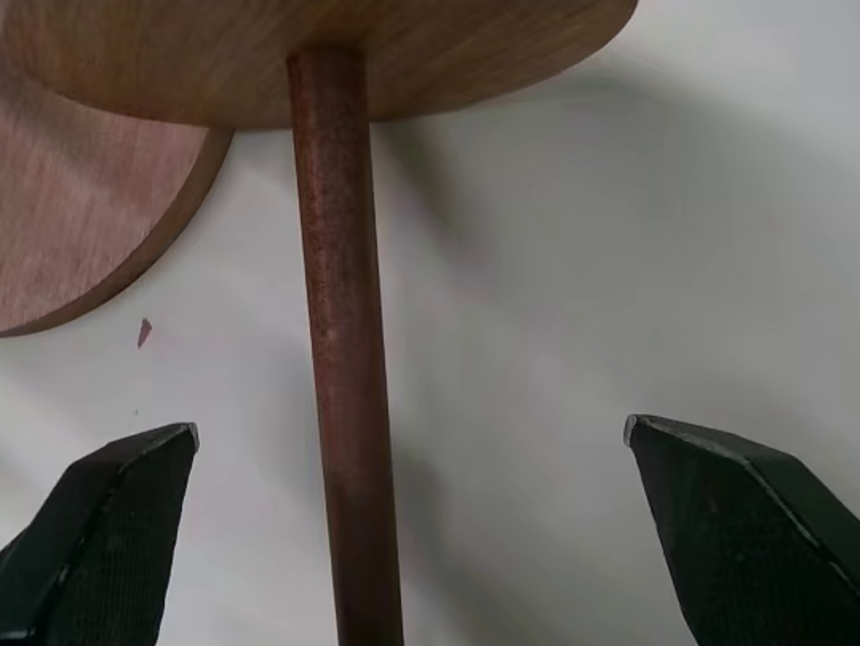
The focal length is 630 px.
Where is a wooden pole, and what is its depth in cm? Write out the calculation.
Pixel: (347, 480)
Edge pixels: (317, 408), (387, 404)
Apparent size = √((387 - 317)² + (408 - 404)²) = 70 px
Physical size ≈ 1.1 cm
Depth = focal length · physical size / apparent size = 630 · 1.1 / 70 = 9.9 cm
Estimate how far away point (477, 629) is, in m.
0.139
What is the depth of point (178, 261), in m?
0.156
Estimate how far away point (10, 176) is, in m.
0.152
